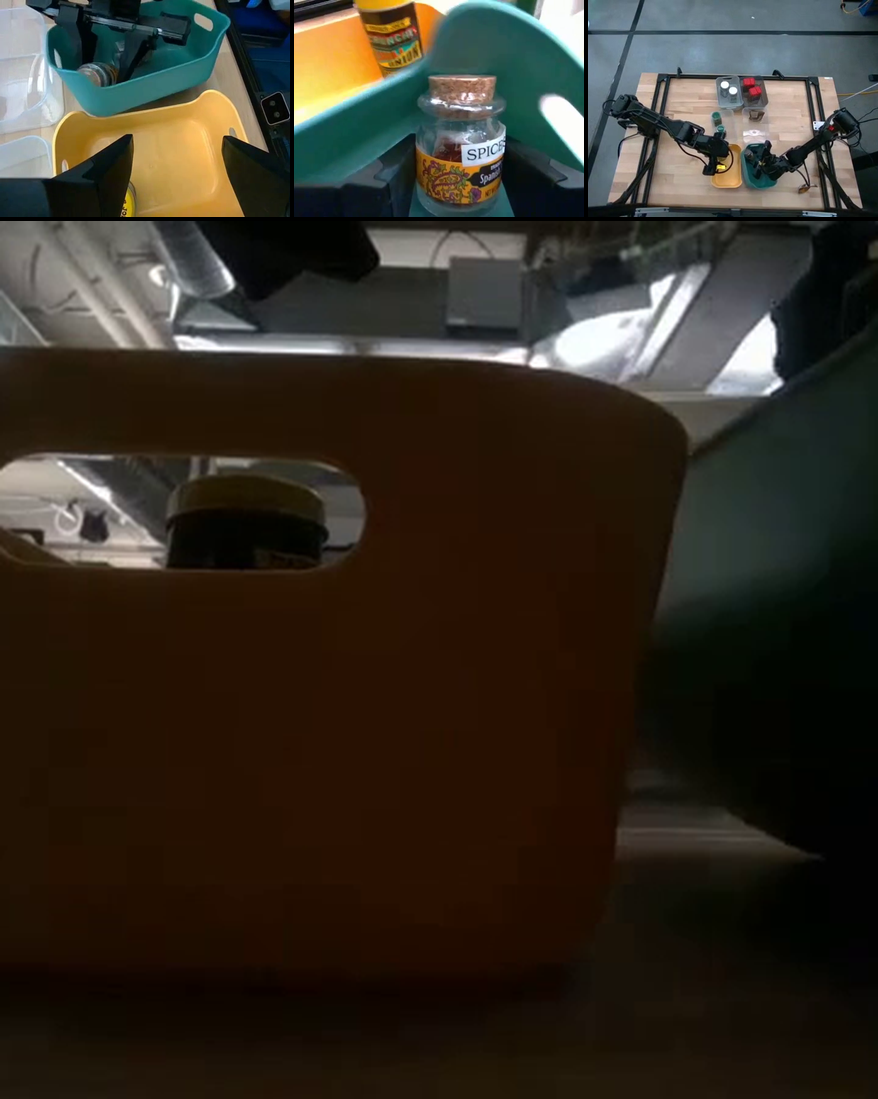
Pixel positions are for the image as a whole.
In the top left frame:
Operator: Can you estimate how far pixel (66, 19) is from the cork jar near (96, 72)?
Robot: The distance is about 2.8 inches.
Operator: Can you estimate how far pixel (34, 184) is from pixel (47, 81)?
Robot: The distance is about 12.1 inches.
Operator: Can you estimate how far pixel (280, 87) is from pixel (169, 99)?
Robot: The distance is about 17.0 inches.
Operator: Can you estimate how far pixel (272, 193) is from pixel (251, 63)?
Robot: The distance is about 13.5 inches.
